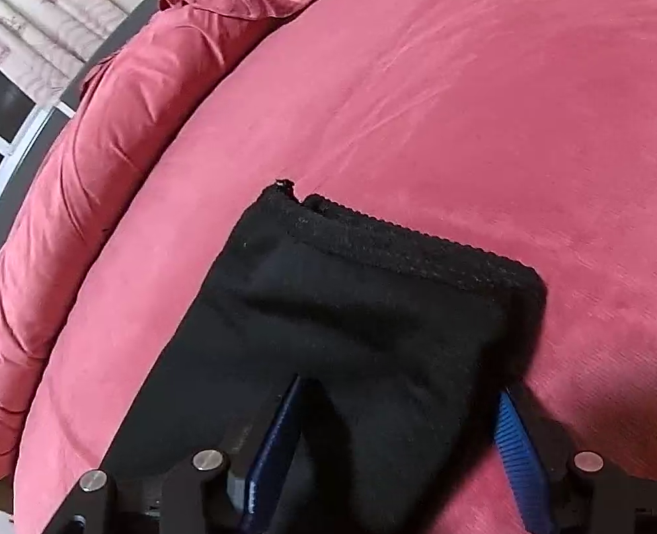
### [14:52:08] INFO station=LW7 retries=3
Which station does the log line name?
LW7

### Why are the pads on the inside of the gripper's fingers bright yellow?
The pads aren't yellow; they are blue.

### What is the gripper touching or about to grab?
a piece of black fabric

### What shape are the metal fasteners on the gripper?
They are small and round, like discs.

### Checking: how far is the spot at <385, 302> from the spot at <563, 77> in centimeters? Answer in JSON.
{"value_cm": 13.8}

